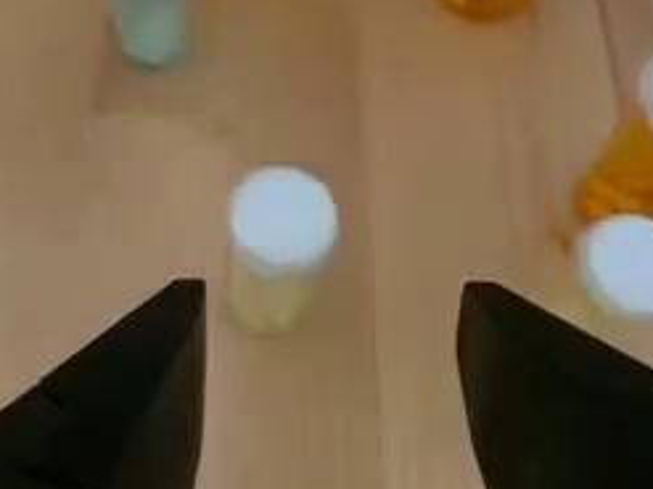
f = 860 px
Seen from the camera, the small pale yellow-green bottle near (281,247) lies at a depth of 207mm.
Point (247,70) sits 301mm from the camera.
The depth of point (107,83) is 292mm.
